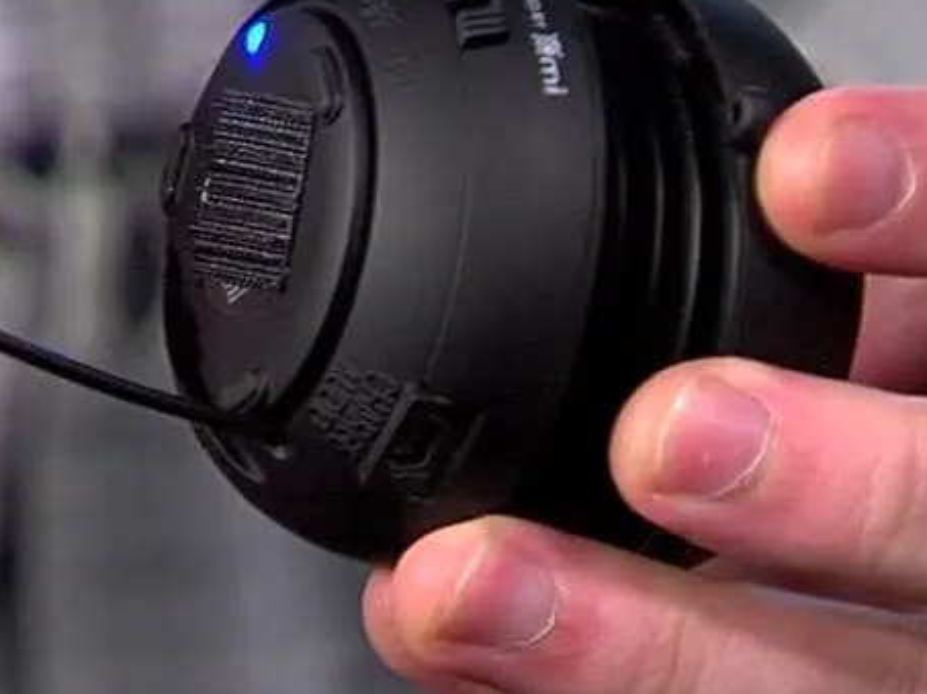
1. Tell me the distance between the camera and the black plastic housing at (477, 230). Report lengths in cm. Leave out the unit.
25.3
